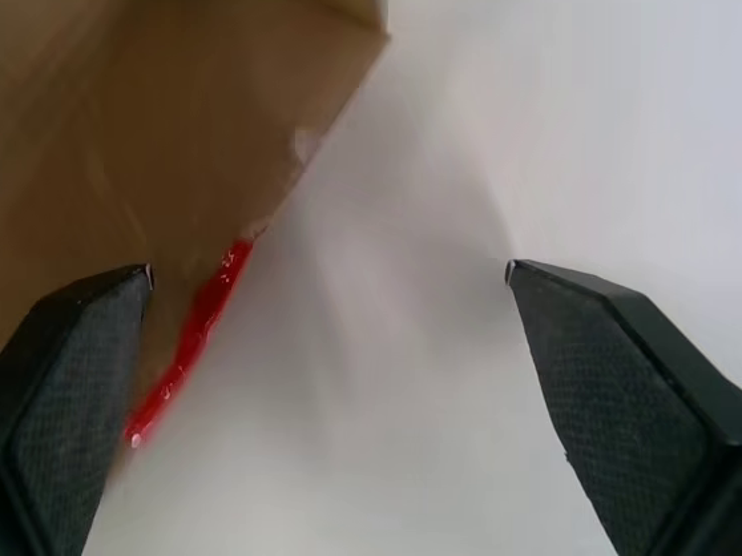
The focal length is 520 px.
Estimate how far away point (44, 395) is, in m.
0.061
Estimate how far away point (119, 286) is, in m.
0.084
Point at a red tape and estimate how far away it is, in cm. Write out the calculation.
Location: (212, 297)
Opposite edges: (132, 446), (242, 241)
Span in pixels = sqrt((242 - 132)**2 + (446 - 241)**2) = 233 px
True span ~ 4.4 cm
Distance = focal length * true span / span in pixels = 520 * 4.4 / 233 = 9.8 cm
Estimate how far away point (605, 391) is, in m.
0.071
